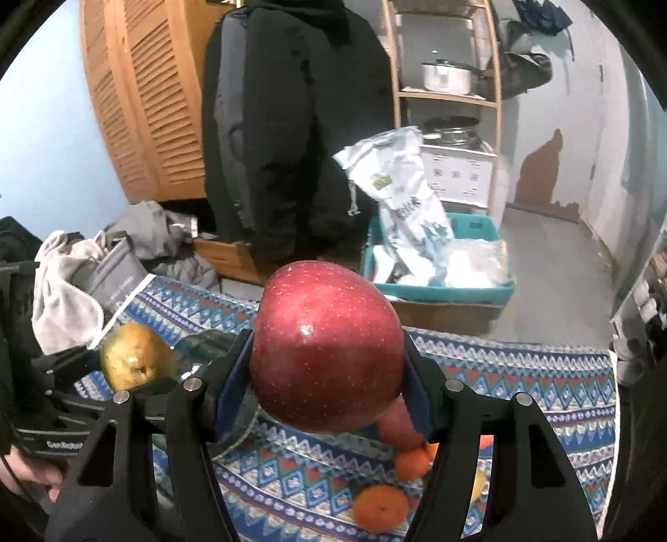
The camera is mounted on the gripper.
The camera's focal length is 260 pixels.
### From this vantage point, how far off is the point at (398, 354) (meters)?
0.085

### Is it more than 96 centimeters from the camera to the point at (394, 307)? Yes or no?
no

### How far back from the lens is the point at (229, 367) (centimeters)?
8.2

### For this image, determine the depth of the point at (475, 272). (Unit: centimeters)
50.2

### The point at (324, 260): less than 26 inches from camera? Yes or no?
no

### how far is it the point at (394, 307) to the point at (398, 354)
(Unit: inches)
19.2

